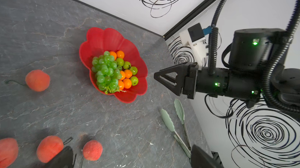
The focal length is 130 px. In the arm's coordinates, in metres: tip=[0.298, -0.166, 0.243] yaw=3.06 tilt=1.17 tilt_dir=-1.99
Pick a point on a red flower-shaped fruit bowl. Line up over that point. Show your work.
Red flower-shaped fruit bowl: at (109, 39)
Where the gripper would land: (56, 163)
Error right in the image ~ 0.061 m
Error up in the image ~ 0.350 m
Image right, in the arm's axes = (cos(yaw), sin(yaw)) = (cos(3.06), sin(3.06)) = (-0.997, 0.082)
Image up, in the arm's axes = (-sin(yaw), cos(yaw)) = (-0.082, -0.997)
Move = error right * image right + error up * image up = 0.061 * (-0.997, 0.082) + 0.350 * (-0.082, -0.997) = (-0.090, -0.344) m
Target = tip + move = (0.298, -0.166) + (-0.090, -0.344) = (0.208, -0.510) m
Length of the move = sqrt((-0.090)**2 + (-0.344)**2) = 0.356 m
Lined up before the move (within 0.02 m)? 0.356 >= 0.02, so no
